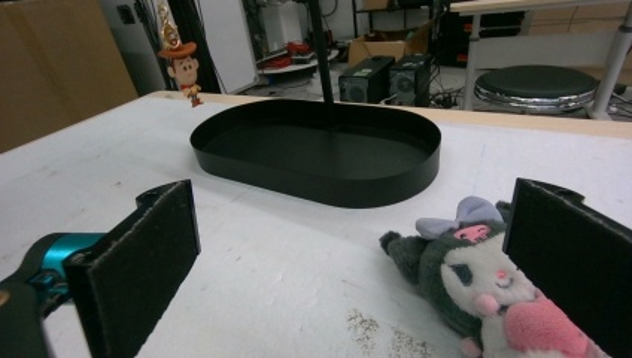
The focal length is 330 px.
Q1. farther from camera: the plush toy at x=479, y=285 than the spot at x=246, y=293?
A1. no

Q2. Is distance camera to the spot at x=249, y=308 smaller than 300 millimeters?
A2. yes

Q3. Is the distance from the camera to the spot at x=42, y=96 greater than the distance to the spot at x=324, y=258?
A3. yes

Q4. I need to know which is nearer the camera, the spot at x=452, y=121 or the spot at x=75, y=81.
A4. spot at x=452, y=121

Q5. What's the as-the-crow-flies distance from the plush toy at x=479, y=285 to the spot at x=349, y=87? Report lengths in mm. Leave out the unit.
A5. 1563

